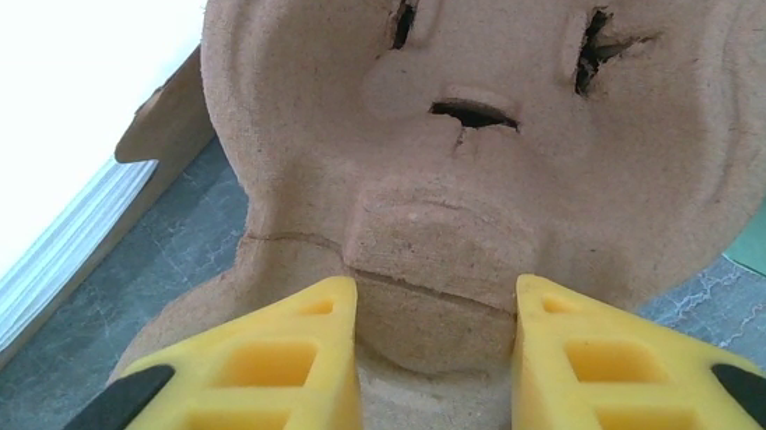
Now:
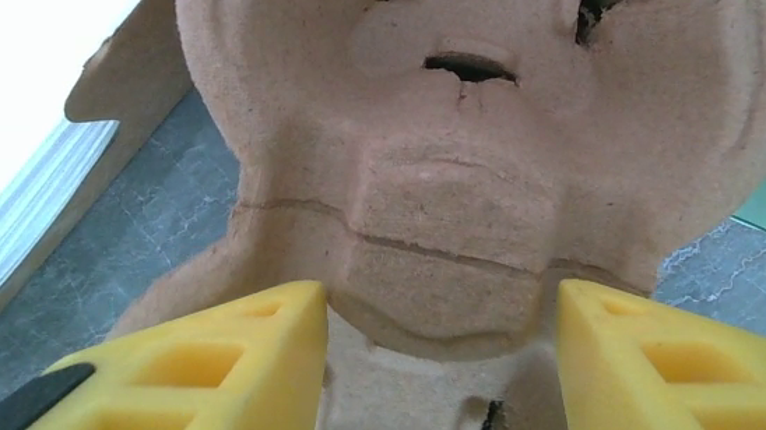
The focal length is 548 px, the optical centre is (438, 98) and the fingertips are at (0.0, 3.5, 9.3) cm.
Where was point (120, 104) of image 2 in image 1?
[162, 144]
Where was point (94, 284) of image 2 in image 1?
[122, 312]
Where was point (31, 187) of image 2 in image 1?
[74, 221]
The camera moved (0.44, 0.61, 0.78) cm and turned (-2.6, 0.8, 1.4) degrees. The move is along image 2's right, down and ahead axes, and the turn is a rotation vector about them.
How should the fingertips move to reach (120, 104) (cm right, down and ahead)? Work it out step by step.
Same point in image 1: (162, 144)
Lens distortion: small
Corrected for the turn = (162, 144) rotated by (2.6, -0.8, -1.4) degrees = (154, 126)
Shift in x = 154 - 120 = 34 px
Pixels from centre = 154 - 438 = -284 px
Depth = (focal length · move right - pixels from centre · move ahead) / shift = (548 · 0.44 - (-284) · 0.78) / 34 = (241.12 - (-221.52)) / 34 = 462.64 / 34 = 13.6 cm
Right of the camera = (x - centre x) · depth / focal length = (120 - 438) · 13.6 / 548 = -7.9 cm
Down from the camera = (y - centre y) · depth / focal length = (104 - 98) · 13.6 / 548 = 0.1 cm
From the fingertips = (right, down, depth) - fingertips = (-7.9, 0.1, 13.6) - (0.0, 3.5, 9.3) = (-7.9, -3.4, 4.3) cm
Between the fingers? no
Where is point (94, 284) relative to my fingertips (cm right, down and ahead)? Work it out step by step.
Same point in image 1: (122, 312)
Lens distortion: small
Corrected for the turn = (122, 312) rotated by (2.6, -0.8, -1.4) degrees = (122, 293)
Shift in x = 122 - 94 = 28 px
Pixels from centre = 122 - 438 = -316 px
Depth = (focal length · move right - pixels from centre · move ahead) / shift = (548 · 0.44 - (-316) · 0.78) / 28 = (241.12 - (-246.48)) / 28 = 487.6 / 28 = 17.4 cm
Right of the camera ≈ -11.1 cm
Down from the camera ≈ 6.0 cm
From the fingertips = (right, down, depth) - fingertips = (-11.1, 6.0, 17.4) - (0.0, 3.5, 9.3) = (-11.1, 2.5, 8.1) cm
Between the fingers? no
